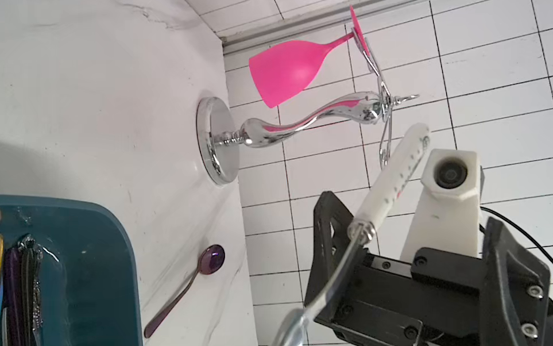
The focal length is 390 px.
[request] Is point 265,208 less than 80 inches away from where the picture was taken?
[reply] yes
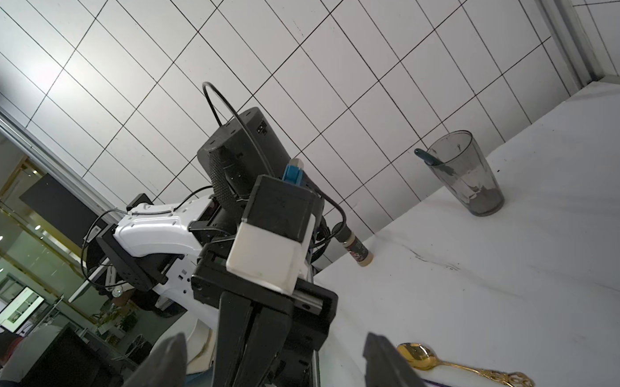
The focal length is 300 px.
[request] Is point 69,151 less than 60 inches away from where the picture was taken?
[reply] yes
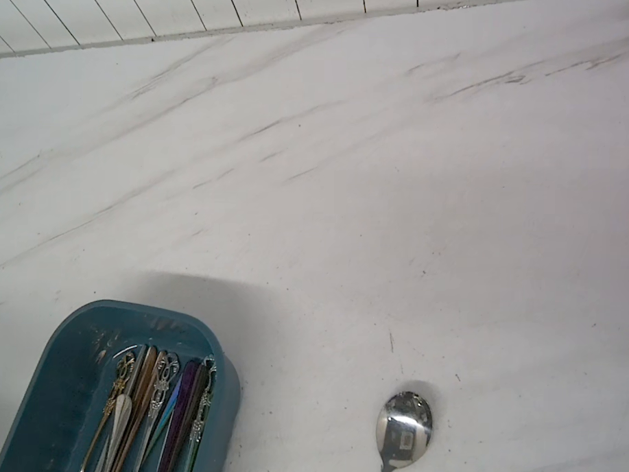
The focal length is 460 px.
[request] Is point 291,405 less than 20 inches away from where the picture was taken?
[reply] yes
